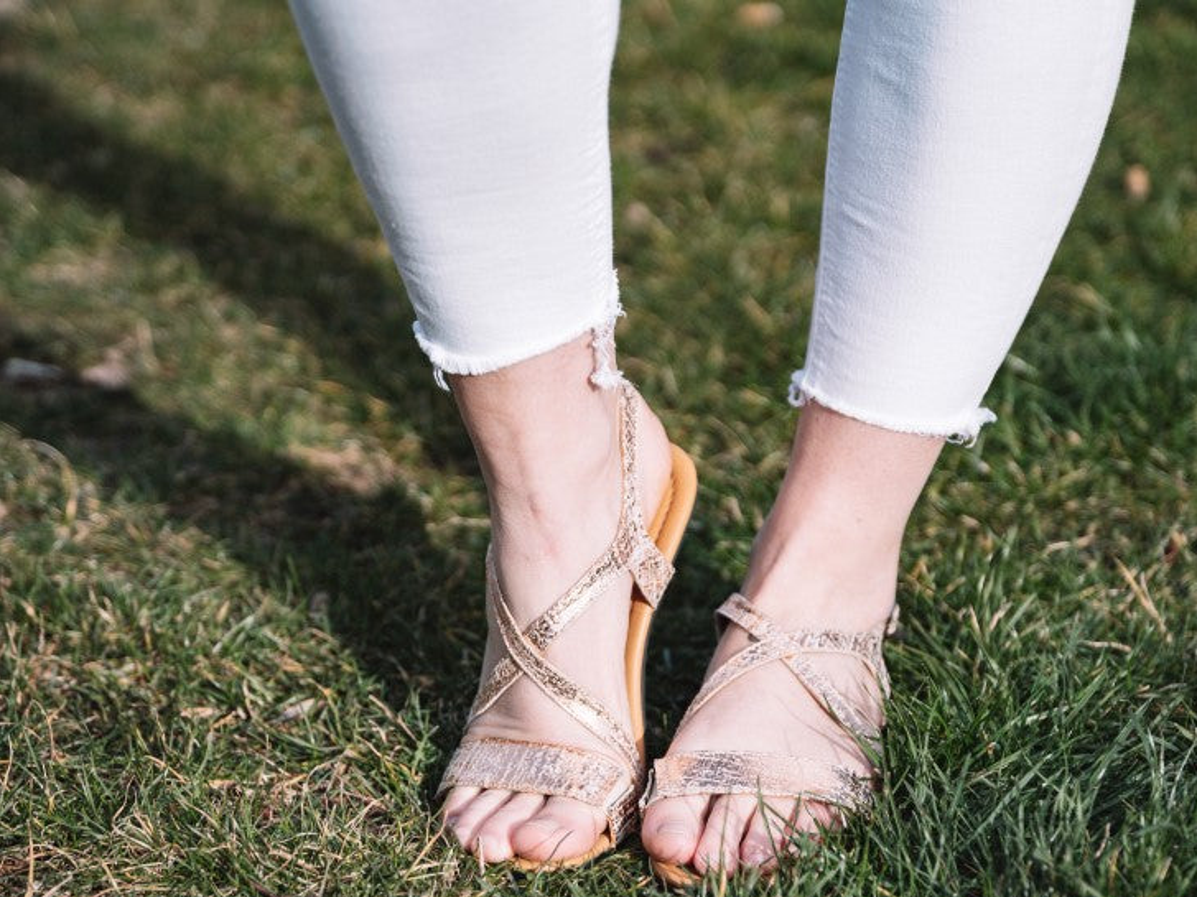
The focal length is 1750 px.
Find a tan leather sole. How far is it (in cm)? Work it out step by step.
Location: (639, 631)
Edges: (567, 868), (692, 460)
Span in pixels = sqrt((692 - 567)^2 + (868 - 460)^2) = 427 px
True span ≈ 19.5 cm
Distance = focal length * true span / span in pixels = 1750 * 19.5 / 427 = 79.9 cm
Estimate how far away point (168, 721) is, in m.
0.793
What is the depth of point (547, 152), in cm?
62.6
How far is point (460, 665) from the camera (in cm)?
83.6
